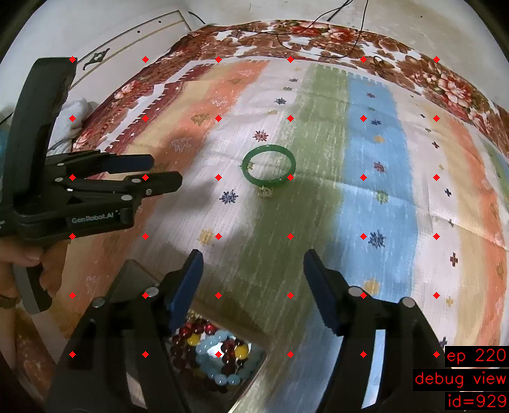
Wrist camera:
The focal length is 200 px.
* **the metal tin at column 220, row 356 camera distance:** 149 mm.
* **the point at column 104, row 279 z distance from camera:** 194 mm.
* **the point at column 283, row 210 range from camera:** 230 mm.
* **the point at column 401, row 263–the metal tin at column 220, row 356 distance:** 225 mm.
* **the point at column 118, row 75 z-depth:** 548 mm.
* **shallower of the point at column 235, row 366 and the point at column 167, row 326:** The point at column 167, row 326.
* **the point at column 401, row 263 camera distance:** 175 mm.
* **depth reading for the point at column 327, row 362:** 136 mm.
